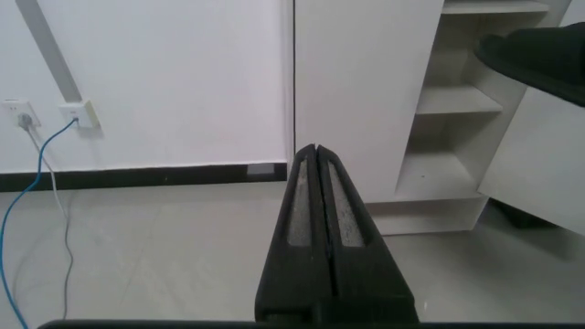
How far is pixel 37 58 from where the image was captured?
2.268ft

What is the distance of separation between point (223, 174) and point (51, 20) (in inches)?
20.91

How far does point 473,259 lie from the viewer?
73.4 centimetres

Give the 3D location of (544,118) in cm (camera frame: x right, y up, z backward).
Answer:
(47.9, 9.4, -55.6)

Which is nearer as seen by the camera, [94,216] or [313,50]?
[313,50]

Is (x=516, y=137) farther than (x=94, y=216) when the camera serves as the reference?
No

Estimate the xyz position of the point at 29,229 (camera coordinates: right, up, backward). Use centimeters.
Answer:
(-69.3, -16.4, -78.9)

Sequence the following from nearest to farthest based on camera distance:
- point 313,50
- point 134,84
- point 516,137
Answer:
point 313,50, point 516,137, point 134,84

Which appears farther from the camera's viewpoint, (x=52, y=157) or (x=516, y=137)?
(x=52, y=157)

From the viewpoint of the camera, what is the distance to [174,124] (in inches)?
31.75

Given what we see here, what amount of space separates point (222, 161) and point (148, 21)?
1.293ft

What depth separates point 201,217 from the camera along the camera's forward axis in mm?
819

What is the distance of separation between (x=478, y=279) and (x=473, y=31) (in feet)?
1.923

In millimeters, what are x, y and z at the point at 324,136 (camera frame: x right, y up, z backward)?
(67, 61, -580)

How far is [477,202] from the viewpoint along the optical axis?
74.2 centimetres

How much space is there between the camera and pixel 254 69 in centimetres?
74.3

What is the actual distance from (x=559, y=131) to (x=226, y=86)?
713 millimetres

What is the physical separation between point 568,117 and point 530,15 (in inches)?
7.93

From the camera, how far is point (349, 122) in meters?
0.566

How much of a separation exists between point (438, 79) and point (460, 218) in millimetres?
374

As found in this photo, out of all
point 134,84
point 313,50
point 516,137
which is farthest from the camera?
point 134,84

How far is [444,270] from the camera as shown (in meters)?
0.708

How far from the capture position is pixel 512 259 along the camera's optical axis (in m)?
0.733
